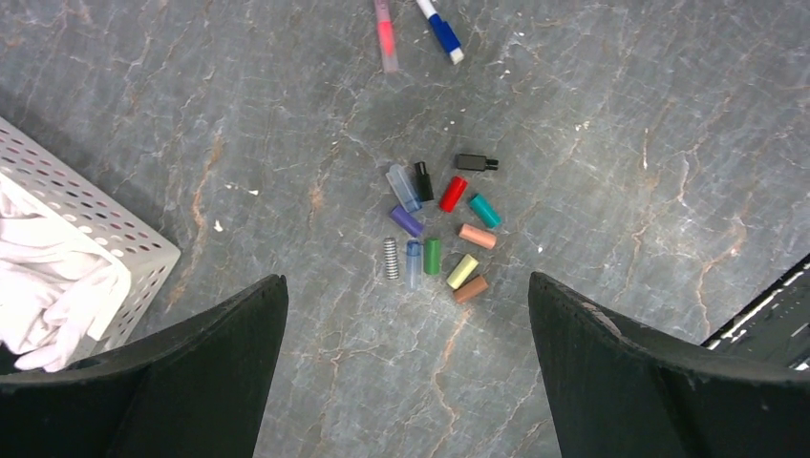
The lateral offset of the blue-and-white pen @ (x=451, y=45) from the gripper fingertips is 36 mm to the right.
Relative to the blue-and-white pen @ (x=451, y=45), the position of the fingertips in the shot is lower.
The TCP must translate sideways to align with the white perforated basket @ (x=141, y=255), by 215 mm to the left.
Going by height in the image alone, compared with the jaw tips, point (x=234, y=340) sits lower.
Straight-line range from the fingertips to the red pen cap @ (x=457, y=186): 209 mm.
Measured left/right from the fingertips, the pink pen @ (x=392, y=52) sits 12 mm to the left.
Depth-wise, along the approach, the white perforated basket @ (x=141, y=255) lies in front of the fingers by 115 mm.
